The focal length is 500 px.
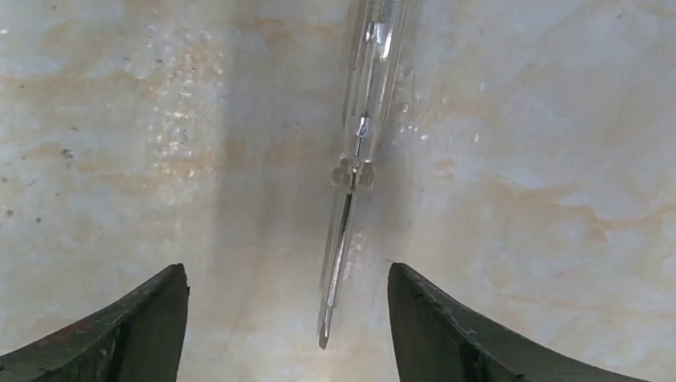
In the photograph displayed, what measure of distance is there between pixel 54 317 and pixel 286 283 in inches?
3.65

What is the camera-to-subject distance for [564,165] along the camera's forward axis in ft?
0.592

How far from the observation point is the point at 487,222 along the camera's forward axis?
0.185 metres

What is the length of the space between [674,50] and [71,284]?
0.227 metres

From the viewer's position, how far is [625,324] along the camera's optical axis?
20.5 centimetres

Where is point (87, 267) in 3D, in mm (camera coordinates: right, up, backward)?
(-94, -29, -178)

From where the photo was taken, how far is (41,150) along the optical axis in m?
0.163

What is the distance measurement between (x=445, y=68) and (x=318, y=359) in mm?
122

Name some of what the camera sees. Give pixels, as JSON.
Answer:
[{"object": "clear-handled screwdriver", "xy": [365, 100]}]

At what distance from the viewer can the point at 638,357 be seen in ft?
0.692

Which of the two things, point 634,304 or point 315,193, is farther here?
point 634,304

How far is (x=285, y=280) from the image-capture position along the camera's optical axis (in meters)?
0.186

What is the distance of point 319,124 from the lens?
0.553 ft

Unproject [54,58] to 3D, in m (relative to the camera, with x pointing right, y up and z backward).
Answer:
(-0.092, 0.043, -0.154)

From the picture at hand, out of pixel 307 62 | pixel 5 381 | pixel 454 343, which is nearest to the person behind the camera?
pixel 5 381

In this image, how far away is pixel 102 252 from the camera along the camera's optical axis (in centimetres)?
17.7

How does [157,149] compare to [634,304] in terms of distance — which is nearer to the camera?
[157,149]

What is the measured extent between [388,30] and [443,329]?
0.101 meters
